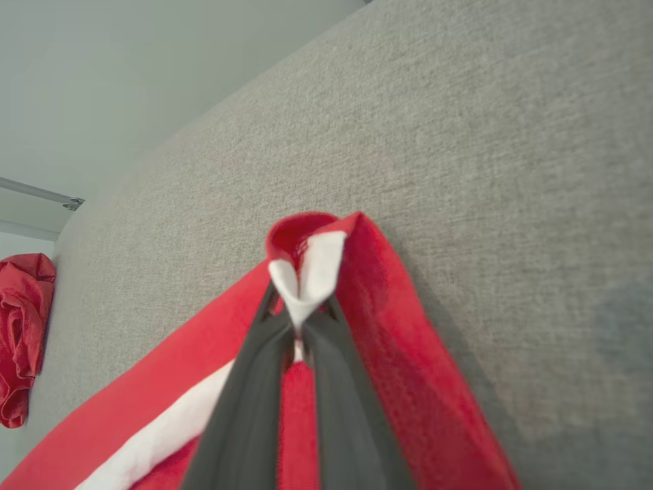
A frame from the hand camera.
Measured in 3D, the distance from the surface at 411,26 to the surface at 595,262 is 12 cm.
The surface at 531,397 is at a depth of 9 cm.
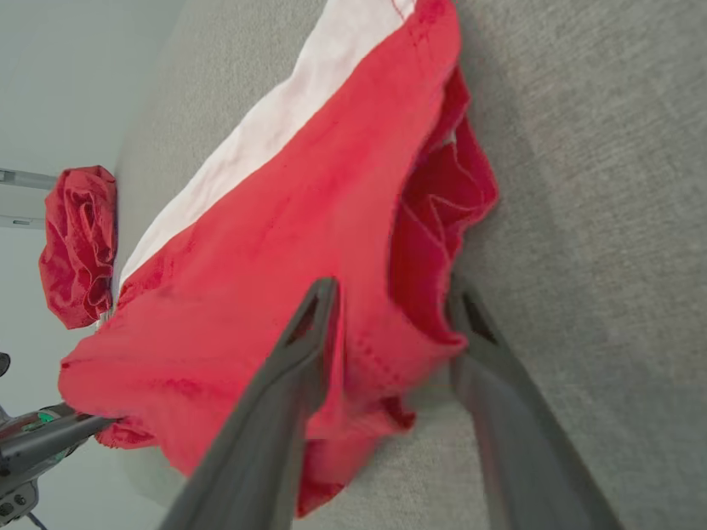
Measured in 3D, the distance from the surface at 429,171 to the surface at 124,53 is 84 cm.
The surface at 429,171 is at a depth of 12 cm.
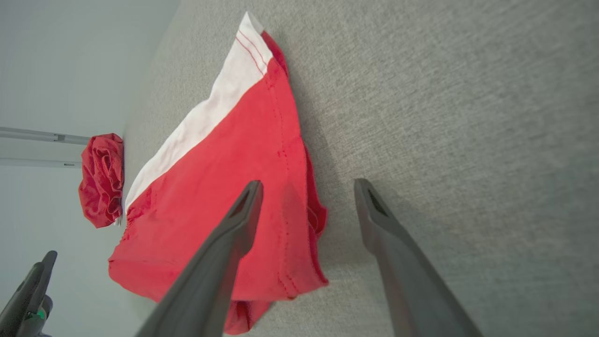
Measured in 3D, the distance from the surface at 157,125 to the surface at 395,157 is 32 cm.
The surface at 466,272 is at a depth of 8 cm.
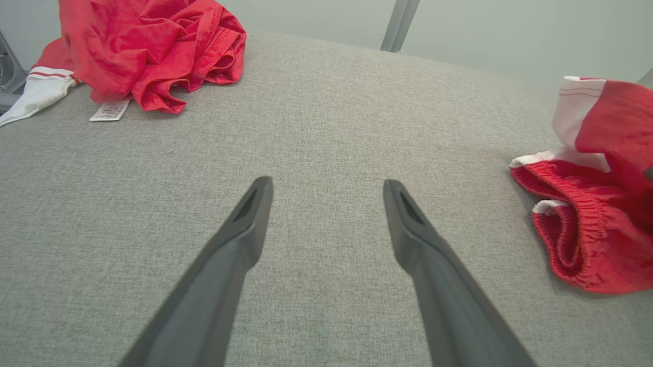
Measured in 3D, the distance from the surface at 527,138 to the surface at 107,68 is 44 cm.
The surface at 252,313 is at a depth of 17 cm.
